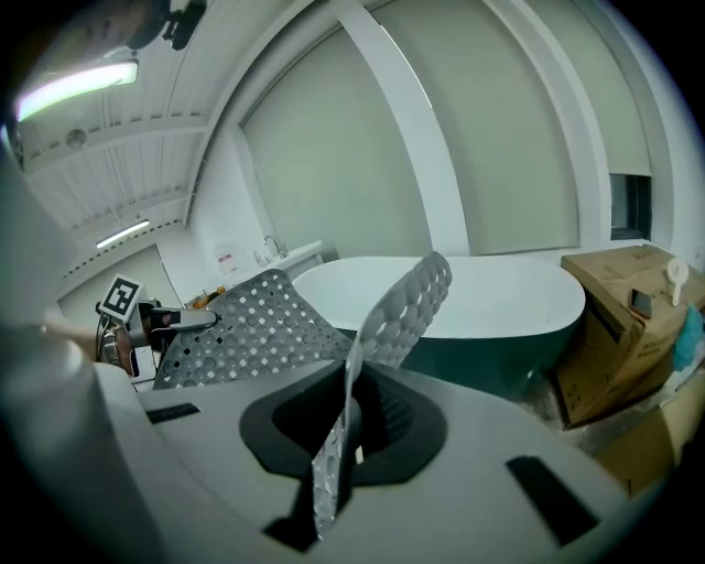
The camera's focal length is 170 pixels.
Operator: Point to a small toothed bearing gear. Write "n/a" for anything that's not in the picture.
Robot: n/a
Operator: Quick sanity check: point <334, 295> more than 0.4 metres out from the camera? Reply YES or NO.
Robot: YES.
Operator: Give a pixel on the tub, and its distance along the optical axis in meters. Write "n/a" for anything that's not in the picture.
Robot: <484, 297>, 0.6 metres
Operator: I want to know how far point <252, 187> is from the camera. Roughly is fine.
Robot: Around 1.6 metres.
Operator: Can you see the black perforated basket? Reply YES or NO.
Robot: NO.
